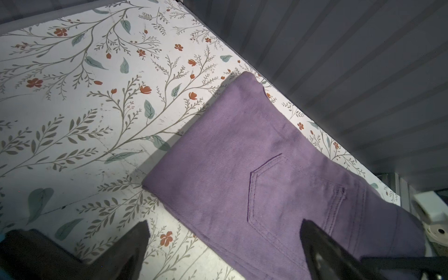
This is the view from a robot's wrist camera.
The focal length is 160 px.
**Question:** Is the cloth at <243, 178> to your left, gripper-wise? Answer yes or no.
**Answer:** no

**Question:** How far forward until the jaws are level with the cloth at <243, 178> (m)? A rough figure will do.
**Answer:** 0.11m

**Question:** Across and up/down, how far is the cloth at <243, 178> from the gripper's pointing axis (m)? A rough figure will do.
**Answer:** right: 0.03m; down: 0.05m

